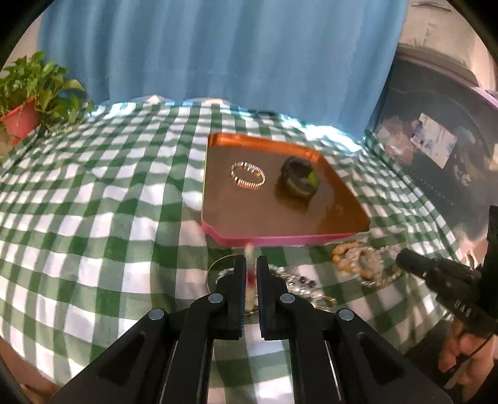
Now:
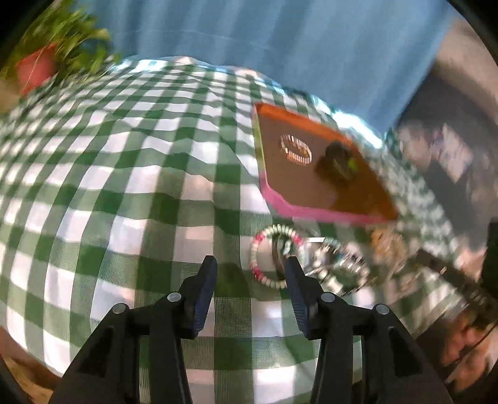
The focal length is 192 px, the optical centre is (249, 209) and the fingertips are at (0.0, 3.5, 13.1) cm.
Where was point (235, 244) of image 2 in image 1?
[171, 276]
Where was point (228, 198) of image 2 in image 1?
[169, 235]
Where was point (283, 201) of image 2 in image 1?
[215, 232]
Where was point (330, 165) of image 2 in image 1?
[285, 184]
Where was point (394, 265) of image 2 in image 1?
[364, 279]
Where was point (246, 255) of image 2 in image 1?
[181, 286]
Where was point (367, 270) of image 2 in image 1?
[321, 292]
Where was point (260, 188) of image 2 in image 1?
[200, 222]
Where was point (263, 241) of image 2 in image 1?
[200, 273]
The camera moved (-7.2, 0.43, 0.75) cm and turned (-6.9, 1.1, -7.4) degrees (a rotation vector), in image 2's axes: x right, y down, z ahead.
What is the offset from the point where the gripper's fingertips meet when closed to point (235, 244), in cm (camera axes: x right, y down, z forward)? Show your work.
Match in image 1: (171, 276)
Lens distortion: too large to triangulate
Estimated depth ≈ 15.9 cm
Right of the camera = (x - centre x) × depth / focal length = (235 - 249) × 15.9 / 192 = -1.2 cm
Down from the camera = (y - centre y) × depth / focal length = (244 - 209) × 15.9 / 192 = 2.9 cm
Offset = (right, down, depth) - fingertips = (-1.2, 2.9, 15.9) - (0.0, 3.5, 13.1) = (-1.2, -0.6, 2.8) cm
Between the fingers? no
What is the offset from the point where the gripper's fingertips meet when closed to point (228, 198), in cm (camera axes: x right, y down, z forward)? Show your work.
Match in image 1: (169, 235)
Lens distortion: too large to triangulate
Estimated depth ≈ 18.4 cm
Right of the camera = (x - centre x) × depth / focal length = (228 - 249) × 18.4 / 192 = -2.0 cm
Down from the camera = (y - centre y) × depth / focal length = (198 - 209) × 18.4 / 192 = -1.1 cm
Offset = (right, down, depth) - fingertips = (-2.0, -1.1, 18.4) - (0.0, 3.5, 13.1) = (-2.0, -4.6, 5.3) cm
Between the fingers? no
